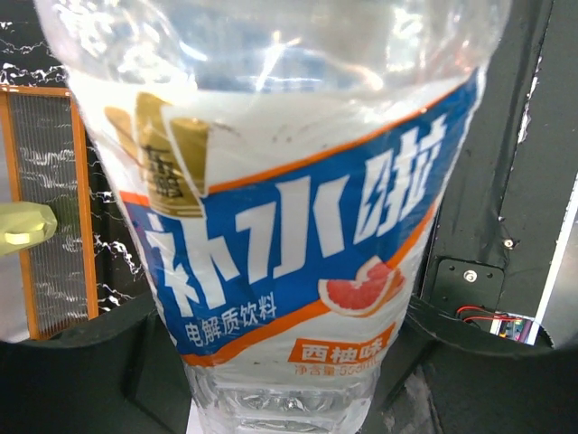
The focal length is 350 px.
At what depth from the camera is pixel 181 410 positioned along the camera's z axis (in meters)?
0.101

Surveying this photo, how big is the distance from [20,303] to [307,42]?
2.914 ft

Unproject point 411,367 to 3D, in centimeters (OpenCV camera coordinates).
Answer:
(2.9, 3.5, 8.3)

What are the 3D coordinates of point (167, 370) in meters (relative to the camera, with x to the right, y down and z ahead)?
(-0.032, 0.039, 0.091)

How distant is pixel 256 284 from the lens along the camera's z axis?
6.6 centimetres

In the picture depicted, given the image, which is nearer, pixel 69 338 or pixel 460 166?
pixel 69 338

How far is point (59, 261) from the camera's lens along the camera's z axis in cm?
65.4

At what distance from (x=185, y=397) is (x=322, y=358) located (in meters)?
0.049

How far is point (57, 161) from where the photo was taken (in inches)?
23.71

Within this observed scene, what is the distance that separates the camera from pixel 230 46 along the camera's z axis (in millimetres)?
46

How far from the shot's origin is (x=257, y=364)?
84 millimetres

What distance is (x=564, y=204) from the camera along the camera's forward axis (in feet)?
1.187

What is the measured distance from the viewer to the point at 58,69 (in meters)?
0.563

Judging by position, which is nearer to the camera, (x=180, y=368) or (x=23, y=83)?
(x=180, y=368)

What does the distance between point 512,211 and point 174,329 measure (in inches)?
15.85

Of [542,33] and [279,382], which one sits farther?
[542,33]

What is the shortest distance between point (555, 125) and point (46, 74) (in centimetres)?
71.8

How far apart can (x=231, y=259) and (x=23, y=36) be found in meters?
0.734

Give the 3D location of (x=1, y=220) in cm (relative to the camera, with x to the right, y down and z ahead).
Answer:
(-43.0, 0.0, 51.8)

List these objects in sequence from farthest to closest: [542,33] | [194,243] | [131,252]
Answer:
[131,252], [542,33], [194,243]

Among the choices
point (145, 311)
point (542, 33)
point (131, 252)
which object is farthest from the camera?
point (131, 252)

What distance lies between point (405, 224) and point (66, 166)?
677mm

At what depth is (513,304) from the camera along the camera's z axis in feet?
1.307
